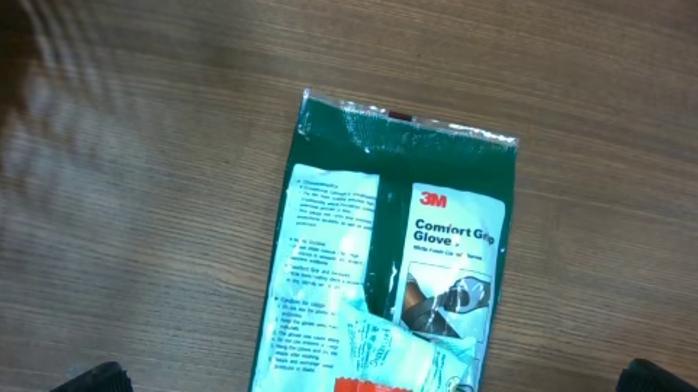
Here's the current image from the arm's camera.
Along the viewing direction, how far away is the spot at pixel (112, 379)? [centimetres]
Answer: It's 8.9 centimetres away.
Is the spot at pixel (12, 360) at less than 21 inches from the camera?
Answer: Yes.
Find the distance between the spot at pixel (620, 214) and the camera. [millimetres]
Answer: 297 millimetres or so.
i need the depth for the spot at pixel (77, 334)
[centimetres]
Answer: About 25.8 centimetres from the camera.
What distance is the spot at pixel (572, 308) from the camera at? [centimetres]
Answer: Its depth is about 28.1 centimetres.
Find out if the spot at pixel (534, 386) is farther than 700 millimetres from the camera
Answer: No.
